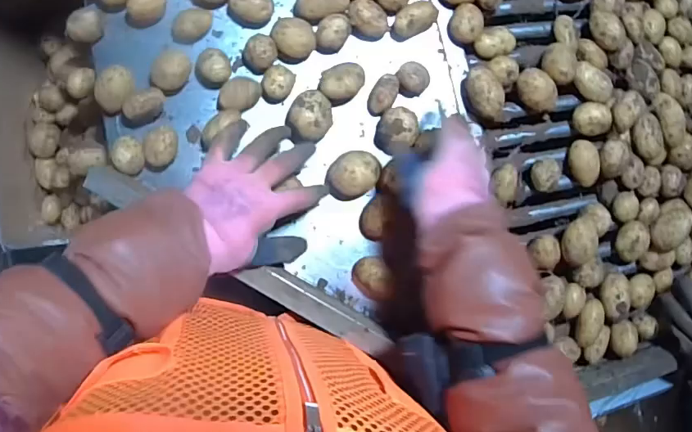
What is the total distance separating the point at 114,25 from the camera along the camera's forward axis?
520 millimetres

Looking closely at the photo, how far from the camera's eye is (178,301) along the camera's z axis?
382 mm

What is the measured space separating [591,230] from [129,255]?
48.6cm

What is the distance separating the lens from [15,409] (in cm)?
24.9

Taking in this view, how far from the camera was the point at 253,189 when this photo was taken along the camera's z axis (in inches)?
18.20

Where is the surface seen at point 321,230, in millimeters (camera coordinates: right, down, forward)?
(-27, 16, 561)

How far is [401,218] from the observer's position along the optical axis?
54.6 centimetres

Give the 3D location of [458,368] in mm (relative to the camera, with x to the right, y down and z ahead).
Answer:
(100, 124, 404)

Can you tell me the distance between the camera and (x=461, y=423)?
14.83 inches

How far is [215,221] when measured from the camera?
43.5 centimetres

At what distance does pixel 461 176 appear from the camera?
1.490ft

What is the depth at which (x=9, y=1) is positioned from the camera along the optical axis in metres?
0.61

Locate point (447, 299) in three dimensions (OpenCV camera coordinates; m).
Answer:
(0.083, 0.065, 0.398)
